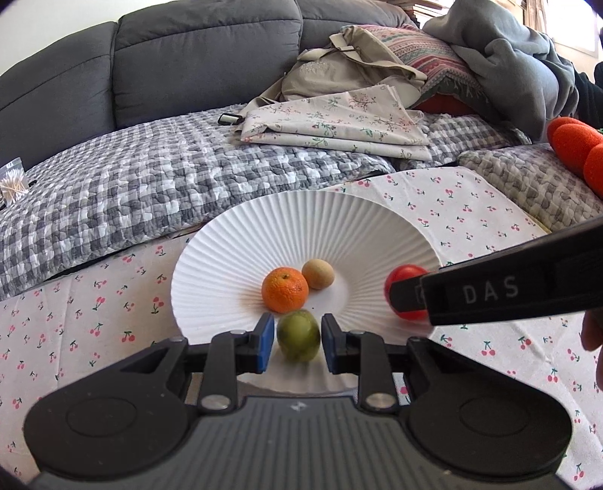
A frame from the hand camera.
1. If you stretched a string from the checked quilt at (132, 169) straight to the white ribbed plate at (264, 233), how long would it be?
roughly 229 mm
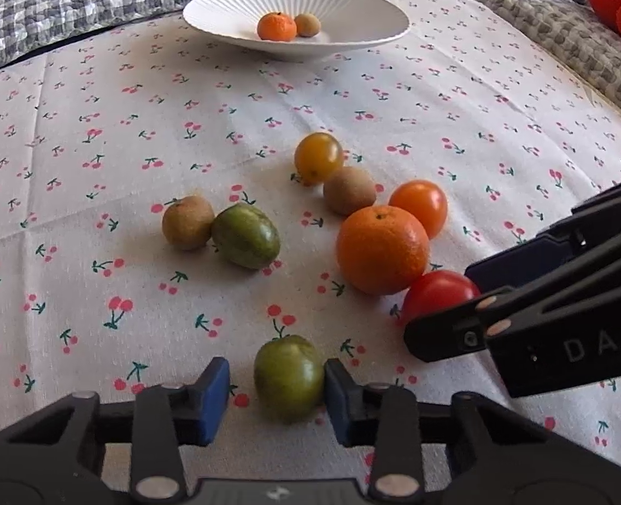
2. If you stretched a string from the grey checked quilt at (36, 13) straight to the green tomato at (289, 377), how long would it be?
roughly 510 mm
